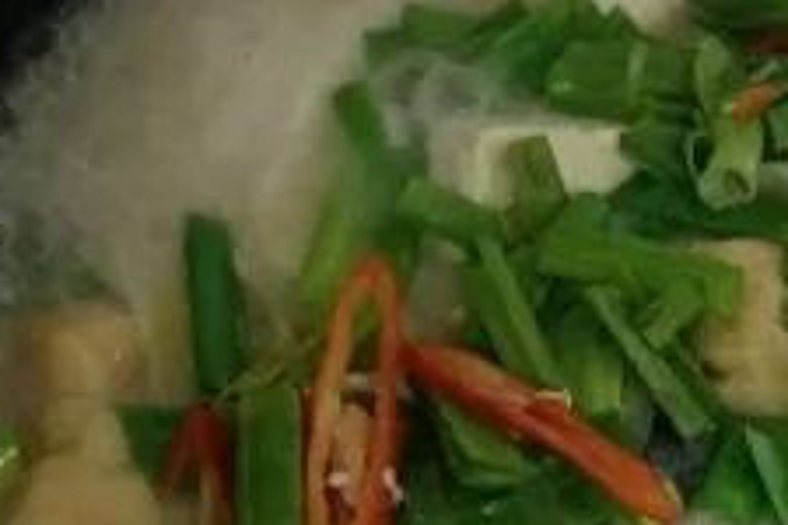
**How far back from the lens is the red pepper slice at <372, 495>? (Unit: inches) Answer in JSON.**
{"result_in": 22.1}

